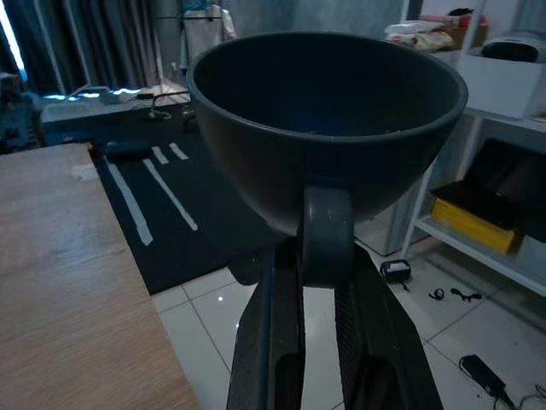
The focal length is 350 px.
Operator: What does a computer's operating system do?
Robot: Manages its hardware and programs
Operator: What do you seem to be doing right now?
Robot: Carrying a cup by its handle
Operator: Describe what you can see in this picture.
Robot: A dark gripper holds a dark cup-like vessel by its handle in a dim room with a wooden tabletop, a black mat with pale strips, white shelves and a tiled floor.
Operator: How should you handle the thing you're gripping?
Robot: Keep it upright and grip firmly
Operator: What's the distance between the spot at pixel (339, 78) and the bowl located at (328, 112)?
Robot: Approximately 16 millimeters
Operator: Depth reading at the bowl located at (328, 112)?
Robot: Approximately 160 millimeters
